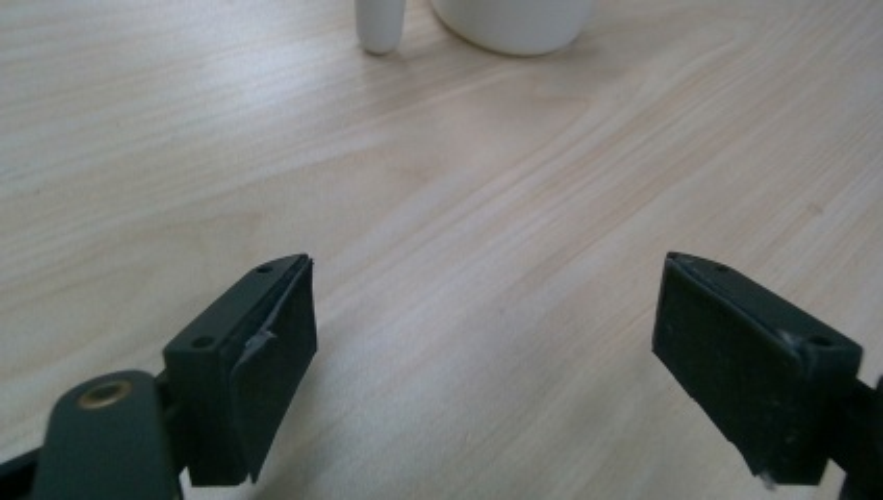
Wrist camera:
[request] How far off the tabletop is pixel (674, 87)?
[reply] Its height is 0.0 cm.
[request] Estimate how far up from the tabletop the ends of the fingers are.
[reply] I'd estimate 1.6 cm.
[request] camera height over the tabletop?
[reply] It's 11.4 cm up.
